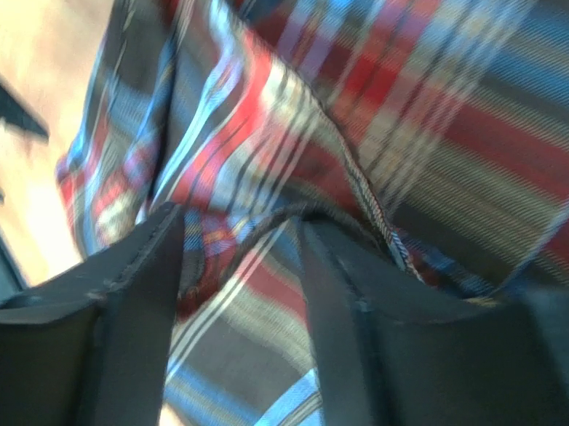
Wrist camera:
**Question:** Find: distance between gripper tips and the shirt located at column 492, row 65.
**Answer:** 3.8 in in a straight line.

